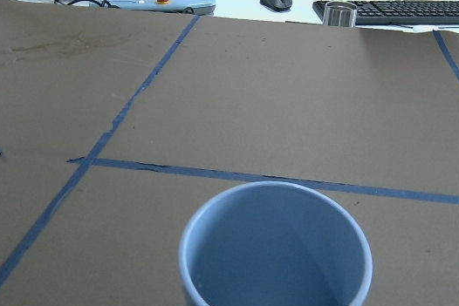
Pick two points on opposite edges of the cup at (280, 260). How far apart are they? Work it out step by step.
True size ≈ 7.6 cm
Edge pixels: (179, 260), (371, 260)
Apparent size = 371 - 179 = 192 px
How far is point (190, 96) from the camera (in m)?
0.469
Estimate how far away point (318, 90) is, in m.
0.494
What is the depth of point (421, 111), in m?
0.463
